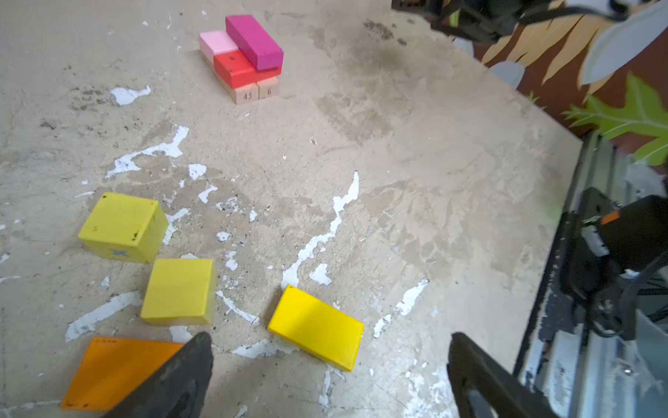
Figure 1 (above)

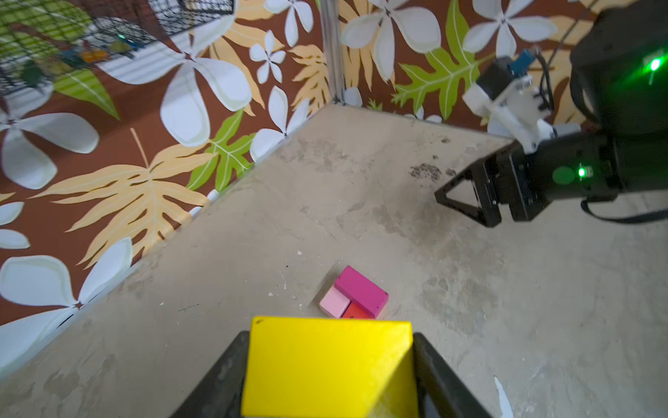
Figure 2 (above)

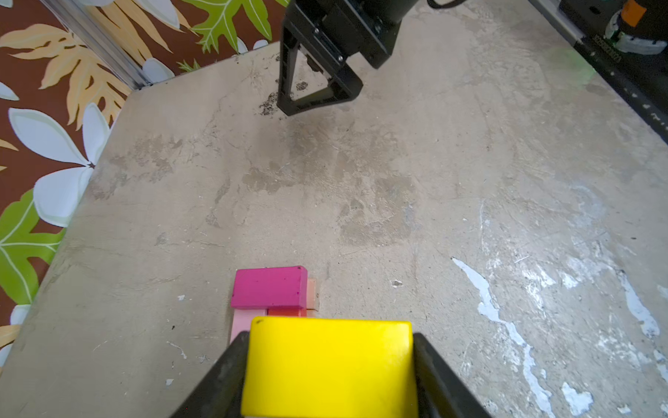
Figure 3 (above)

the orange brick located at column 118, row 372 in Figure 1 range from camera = 123 mm
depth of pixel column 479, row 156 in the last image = 258 mm
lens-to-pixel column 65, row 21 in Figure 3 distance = 438 mm
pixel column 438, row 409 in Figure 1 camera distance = 171 mm
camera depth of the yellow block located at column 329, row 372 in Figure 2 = 85 mm
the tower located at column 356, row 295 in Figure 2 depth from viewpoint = 293 mm
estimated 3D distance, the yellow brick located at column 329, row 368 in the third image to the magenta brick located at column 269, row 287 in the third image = 126 mm
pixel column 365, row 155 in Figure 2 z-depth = 533 mm
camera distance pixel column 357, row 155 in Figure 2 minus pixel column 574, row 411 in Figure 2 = 294 mm
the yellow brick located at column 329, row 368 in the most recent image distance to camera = 86 mm
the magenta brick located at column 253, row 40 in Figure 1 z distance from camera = 237 mm
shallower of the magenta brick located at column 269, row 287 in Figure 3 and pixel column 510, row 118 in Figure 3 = The magenta brick located at column 269, row 287 in Figure 3
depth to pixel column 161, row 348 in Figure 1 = 131 mm
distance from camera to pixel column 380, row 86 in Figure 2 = 686 mm
